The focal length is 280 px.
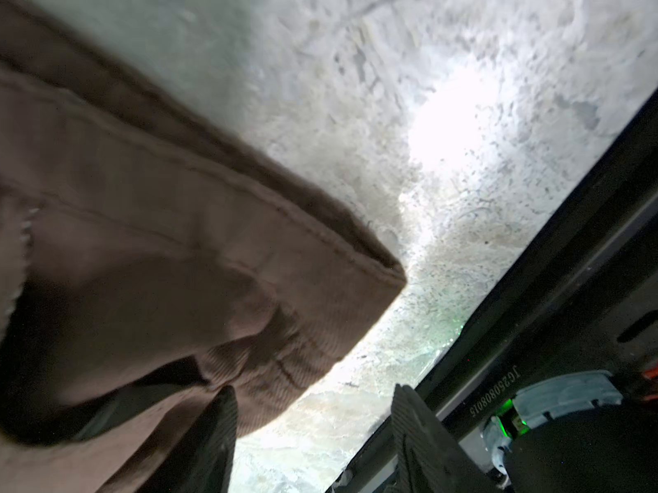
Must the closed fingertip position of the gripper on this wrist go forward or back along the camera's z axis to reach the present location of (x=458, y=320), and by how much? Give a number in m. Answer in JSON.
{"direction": "forward", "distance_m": 0.022}

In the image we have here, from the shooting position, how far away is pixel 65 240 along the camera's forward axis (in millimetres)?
86

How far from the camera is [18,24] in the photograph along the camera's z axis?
64mm

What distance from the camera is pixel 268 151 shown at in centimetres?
8.3

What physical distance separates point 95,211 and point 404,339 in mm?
122

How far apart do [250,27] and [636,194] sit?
4.84 inches

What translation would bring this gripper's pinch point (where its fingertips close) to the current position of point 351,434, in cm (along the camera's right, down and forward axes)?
(1.8, 5.2, 6.6)

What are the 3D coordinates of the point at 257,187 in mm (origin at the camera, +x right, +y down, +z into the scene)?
(-22, -17, 84)

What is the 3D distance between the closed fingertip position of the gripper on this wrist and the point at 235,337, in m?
0.04

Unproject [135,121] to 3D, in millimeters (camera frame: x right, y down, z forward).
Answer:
(-54, -33, 74)

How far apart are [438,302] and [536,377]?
0.05 metres

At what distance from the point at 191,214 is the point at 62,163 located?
35 millimetres

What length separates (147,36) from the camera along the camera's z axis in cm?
6.8

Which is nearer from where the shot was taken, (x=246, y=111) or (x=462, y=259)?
(x=246, y=111)

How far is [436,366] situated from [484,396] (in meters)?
0.02

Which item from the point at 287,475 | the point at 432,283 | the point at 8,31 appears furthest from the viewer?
the point at 287,475

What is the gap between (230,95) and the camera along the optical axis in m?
0.07

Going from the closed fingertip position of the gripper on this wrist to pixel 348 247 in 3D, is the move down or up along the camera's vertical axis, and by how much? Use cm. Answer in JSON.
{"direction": "up", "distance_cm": 4.9}

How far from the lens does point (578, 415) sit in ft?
0.37

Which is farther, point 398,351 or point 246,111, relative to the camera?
point 398,351

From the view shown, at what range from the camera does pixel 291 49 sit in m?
0.07

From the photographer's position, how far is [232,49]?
7.0 centimetres

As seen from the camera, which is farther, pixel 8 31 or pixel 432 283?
pixel 432 283

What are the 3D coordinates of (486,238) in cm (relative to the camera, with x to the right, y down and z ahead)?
(5.3, -0.3, 9.8)

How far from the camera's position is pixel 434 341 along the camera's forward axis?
0.12m

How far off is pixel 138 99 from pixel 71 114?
1.7cm

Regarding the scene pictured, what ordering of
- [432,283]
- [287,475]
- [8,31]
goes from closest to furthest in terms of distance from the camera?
[8,31]
[432,283]
[287,475]
